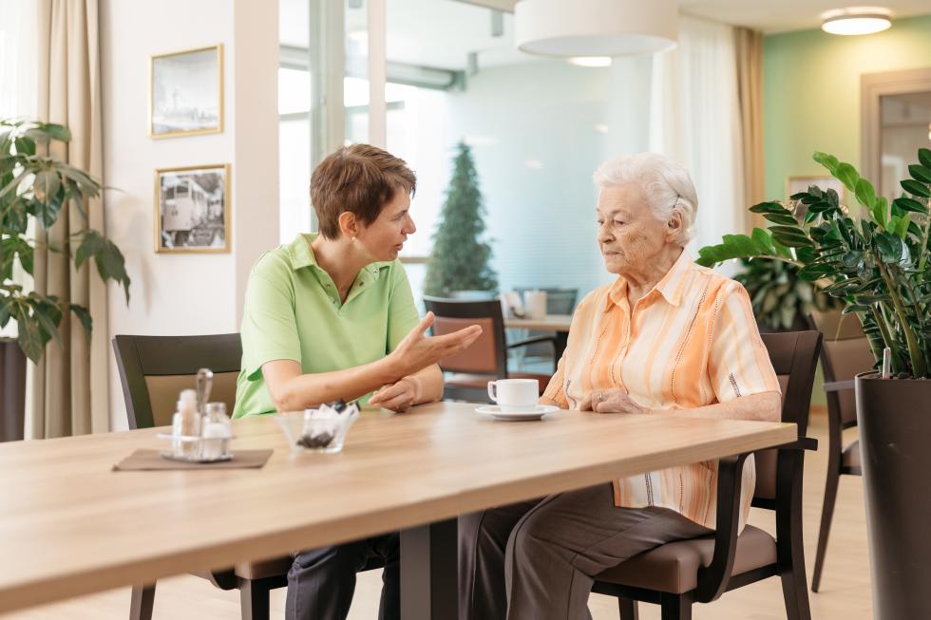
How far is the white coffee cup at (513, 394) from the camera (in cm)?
203.7
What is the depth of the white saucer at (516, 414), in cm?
198.6
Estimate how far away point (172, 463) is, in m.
1.49
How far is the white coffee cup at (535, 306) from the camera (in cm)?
691.8
